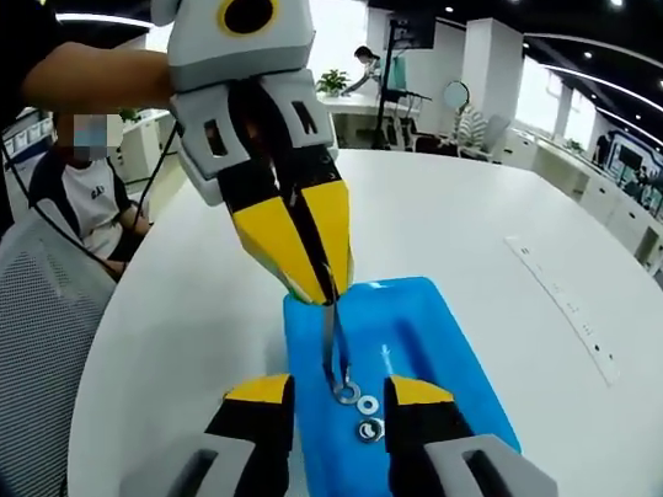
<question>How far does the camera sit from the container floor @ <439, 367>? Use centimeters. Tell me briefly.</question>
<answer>Seen from the camera, the container floor @ <439, 367> lies at a depth of 17.7 centimeters.</answer>
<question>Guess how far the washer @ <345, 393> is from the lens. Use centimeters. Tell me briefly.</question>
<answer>Along the camera's viewing axis, the washer @ <345, 393> is 17.3 centimeters out.</answer>
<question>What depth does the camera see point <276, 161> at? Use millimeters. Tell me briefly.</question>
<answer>Seen from the camera, point <276, 161> lies at a depth of 117 millimeters.</answer>
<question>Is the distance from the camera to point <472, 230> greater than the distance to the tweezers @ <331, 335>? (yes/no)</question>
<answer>yes</answer>
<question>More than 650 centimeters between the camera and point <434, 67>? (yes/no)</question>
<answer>no</answer>
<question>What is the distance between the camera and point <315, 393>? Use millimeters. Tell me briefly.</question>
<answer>In camera coordinates, point <315, 393> has a depth of 174 millimeters.</answer>
